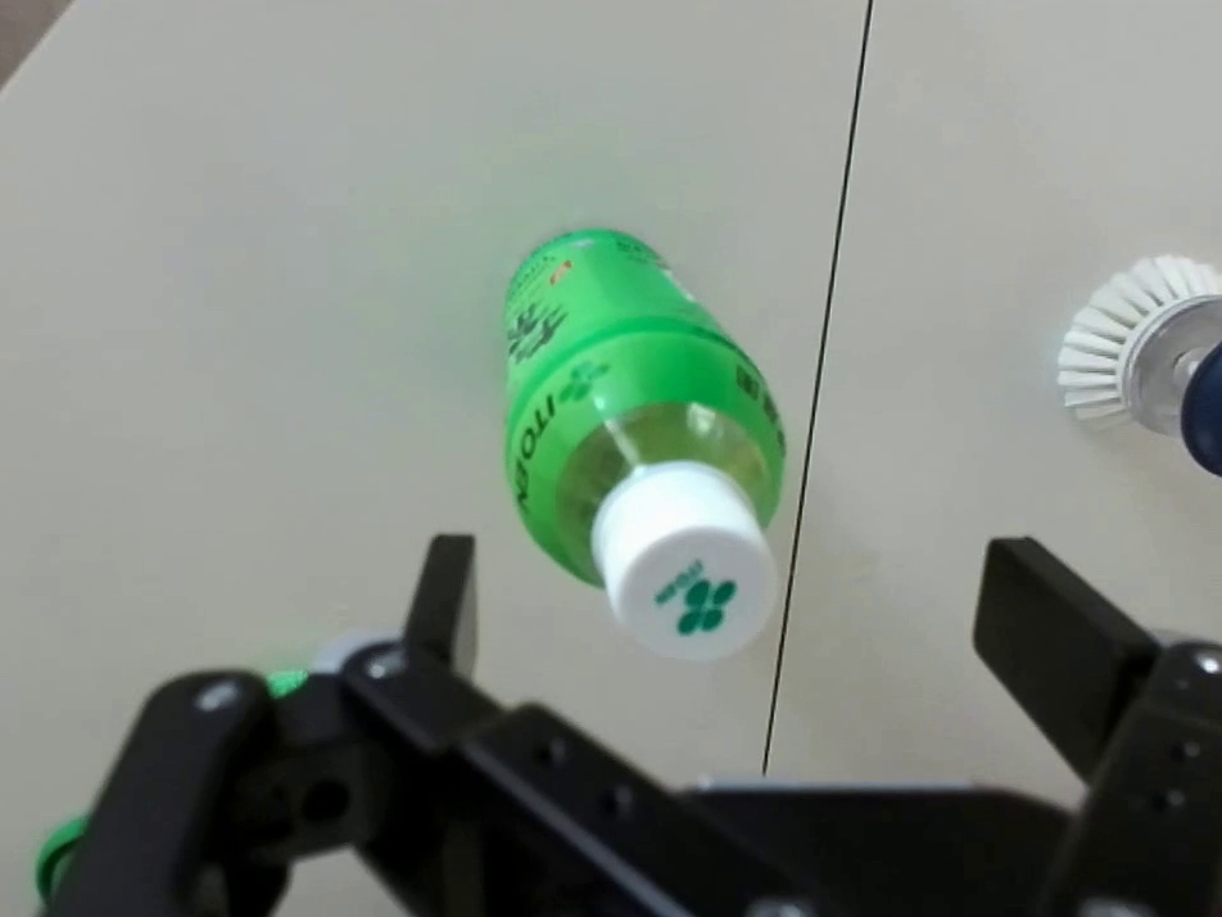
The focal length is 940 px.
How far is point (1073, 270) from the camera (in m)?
0.36
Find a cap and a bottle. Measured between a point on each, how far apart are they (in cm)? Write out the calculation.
Cap: pixel (682, 550), depth ≈ 16.9 cm
Bottle: pixel (647, 445), depth ≈ 19.5 cm
Offset in the image plane ≈ 2.0 cm
Depth offset = 19.5 − 16.9 = 2.6 cm
Distance = √(offset in the image plane² + depth offset²) = √(2.0² + 2.6²) = 3.3 cm
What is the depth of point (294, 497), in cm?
38.0
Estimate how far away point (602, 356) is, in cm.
21.2
